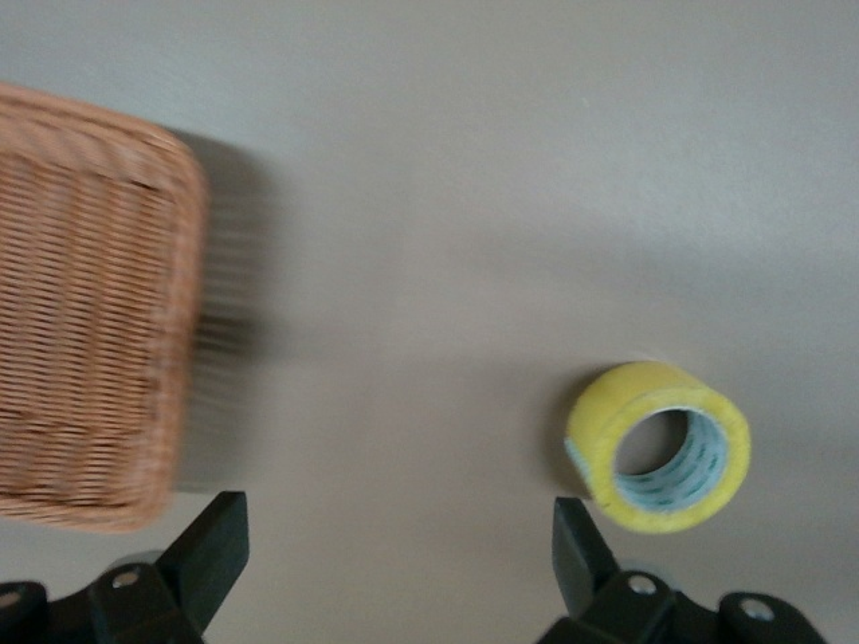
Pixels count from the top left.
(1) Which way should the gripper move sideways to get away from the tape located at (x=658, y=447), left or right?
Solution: left
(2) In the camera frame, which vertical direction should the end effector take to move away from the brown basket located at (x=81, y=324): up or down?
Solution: down
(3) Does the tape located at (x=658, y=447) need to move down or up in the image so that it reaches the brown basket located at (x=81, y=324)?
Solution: up
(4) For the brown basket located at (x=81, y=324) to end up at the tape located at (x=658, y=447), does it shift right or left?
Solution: right
